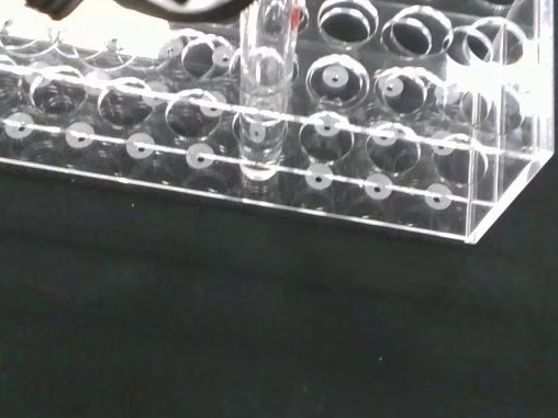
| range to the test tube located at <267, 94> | 21.0 centimeters |
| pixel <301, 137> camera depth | 24.6 centimeters |
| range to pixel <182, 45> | 23.8 centimeters |
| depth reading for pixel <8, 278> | 24.8 centimeters |
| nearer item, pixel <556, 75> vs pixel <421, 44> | pixel <421, 44> |
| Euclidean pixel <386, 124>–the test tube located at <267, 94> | 3.9 centimeters |
